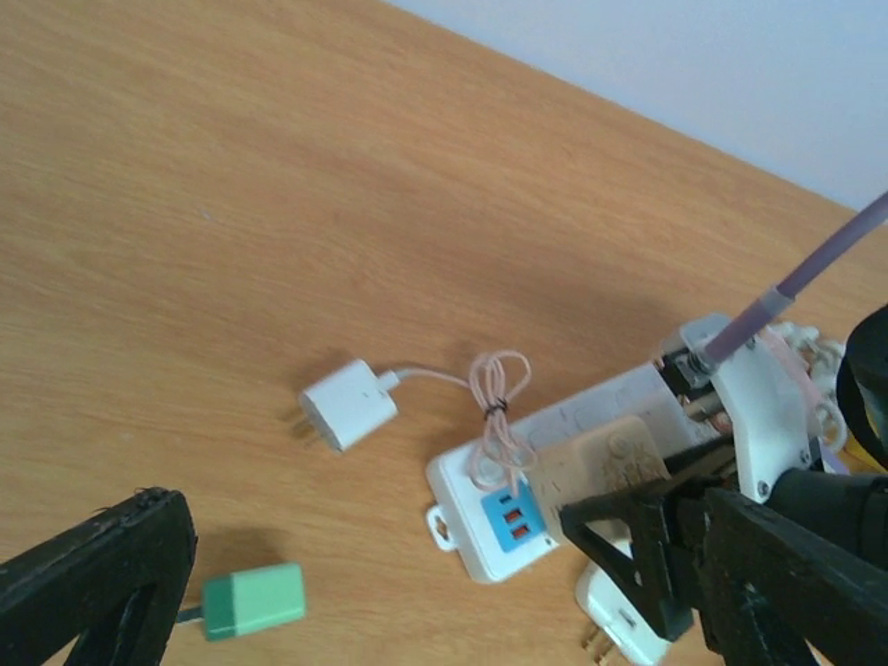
Would someone who claims the beige cube plug lies right of the image centre be mistaken?
[A] yes
[B] no
[B] no

If this photo were rotated 360 degrees, which side would the beige cube plug be on, right or left?
[A] left
[B] right
[B] right

